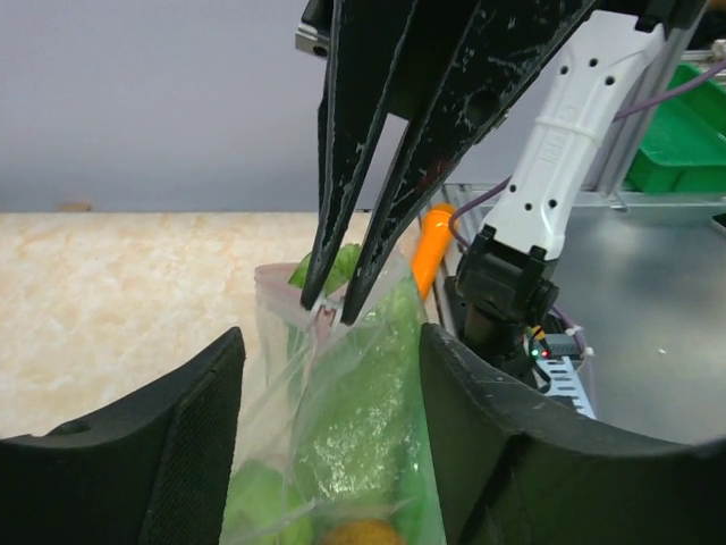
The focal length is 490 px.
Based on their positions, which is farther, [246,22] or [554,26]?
[246,22]

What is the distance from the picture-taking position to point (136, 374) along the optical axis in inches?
19.93

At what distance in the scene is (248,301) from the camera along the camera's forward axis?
589 millimetres

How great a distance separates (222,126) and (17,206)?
38.5 cm

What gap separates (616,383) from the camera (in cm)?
52.6

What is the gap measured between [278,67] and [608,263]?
1.681 ft

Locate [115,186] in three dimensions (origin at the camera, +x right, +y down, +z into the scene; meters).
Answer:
(-0.400, -0.138, 0.765)

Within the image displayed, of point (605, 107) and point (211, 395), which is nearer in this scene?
point (211, 395)

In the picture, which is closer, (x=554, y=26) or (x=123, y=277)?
(x=554, y=26)

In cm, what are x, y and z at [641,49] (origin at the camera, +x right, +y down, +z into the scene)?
(20.6, -16.5, 37.3)

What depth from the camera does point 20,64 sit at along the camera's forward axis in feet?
2.040

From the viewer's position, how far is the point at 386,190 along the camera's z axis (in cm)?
13.8

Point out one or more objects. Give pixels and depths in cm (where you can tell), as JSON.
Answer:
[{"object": "green bin", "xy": [725, 136], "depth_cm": 90.4}, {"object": "bag", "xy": [356, 409]}]

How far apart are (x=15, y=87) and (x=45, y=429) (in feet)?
1.578

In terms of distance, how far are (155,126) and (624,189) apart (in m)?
0.722

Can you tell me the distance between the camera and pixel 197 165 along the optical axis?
75.0cm

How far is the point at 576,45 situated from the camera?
1.300 feet

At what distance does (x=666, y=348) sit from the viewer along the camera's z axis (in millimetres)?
563
